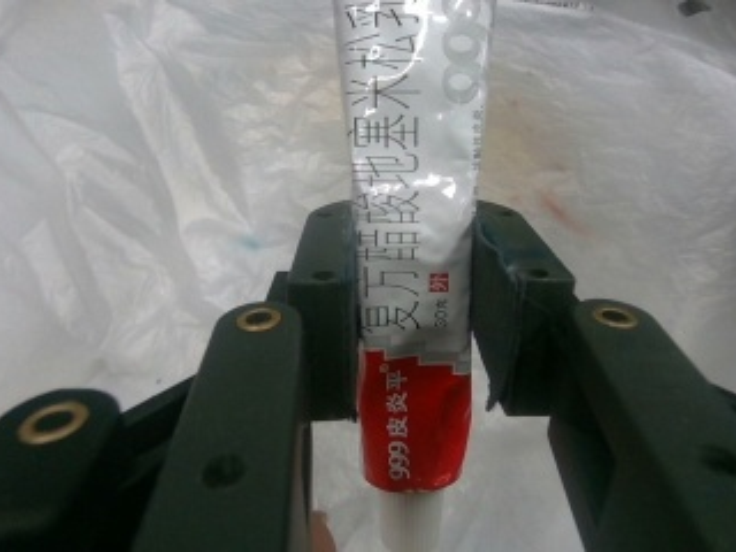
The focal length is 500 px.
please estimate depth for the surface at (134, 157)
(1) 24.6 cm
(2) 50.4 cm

1

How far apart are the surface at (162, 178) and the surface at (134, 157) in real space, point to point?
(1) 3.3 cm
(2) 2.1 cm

2

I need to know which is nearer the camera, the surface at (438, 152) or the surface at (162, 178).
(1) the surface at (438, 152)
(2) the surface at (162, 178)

1

